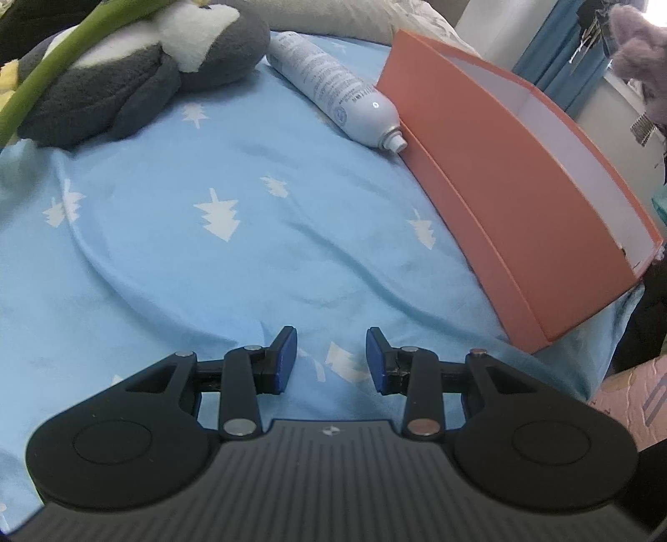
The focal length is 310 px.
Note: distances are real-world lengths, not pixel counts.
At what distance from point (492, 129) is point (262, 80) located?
10.77 inches

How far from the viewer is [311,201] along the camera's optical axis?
0.247 m

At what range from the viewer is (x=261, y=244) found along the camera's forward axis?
0.211m

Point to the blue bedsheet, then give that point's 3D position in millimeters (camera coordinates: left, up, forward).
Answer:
[234, 233], at (69, 20, 209)

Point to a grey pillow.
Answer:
(333, 21)

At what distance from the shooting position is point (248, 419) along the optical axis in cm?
6.3

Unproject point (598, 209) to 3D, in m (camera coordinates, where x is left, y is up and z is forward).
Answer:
(-0.405, 0.080, 0.344)

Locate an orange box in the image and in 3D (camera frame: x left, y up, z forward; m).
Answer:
(512, 200), at (-0.138, 0.047, 0.210)

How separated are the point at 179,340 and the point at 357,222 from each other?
0.159m

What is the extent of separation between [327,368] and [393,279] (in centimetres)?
8.8

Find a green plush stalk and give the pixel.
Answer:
[54, 67]

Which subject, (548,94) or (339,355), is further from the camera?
(548,94)

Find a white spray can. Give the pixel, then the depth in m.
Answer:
(333, 89), 0.296 m

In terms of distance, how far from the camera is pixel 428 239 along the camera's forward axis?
263 millimetres

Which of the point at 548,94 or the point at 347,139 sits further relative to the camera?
the point at 548,94

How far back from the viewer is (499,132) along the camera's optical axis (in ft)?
0.680

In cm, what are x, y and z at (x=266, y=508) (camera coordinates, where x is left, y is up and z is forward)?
(1.1, -4.0, 3.8)

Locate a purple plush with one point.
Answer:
(638,54)

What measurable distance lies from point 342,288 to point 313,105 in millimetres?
237

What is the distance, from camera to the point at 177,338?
6.02 inches

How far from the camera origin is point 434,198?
0.288 m

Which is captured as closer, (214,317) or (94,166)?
(214,317)

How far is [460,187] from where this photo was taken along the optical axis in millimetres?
258
